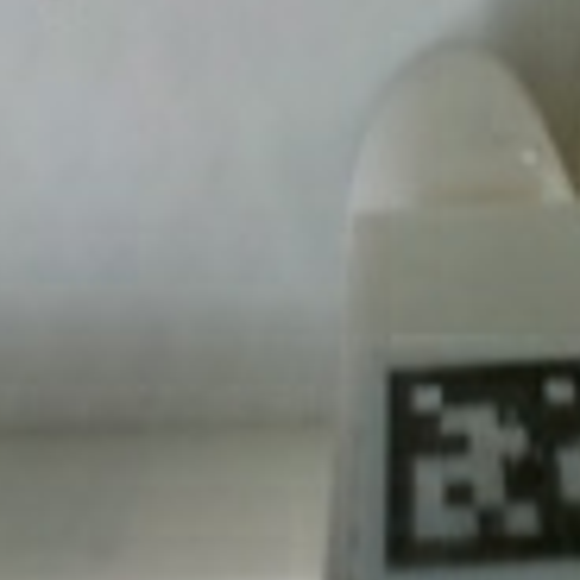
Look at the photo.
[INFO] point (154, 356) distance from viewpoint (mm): 156
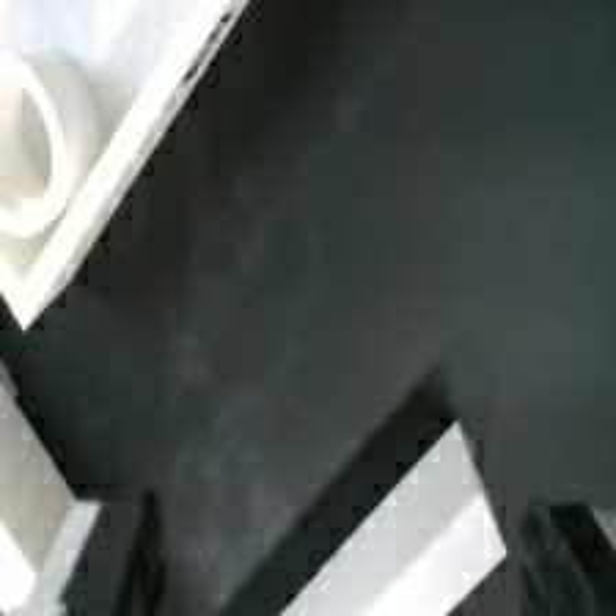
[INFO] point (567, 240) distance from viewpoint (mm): 173
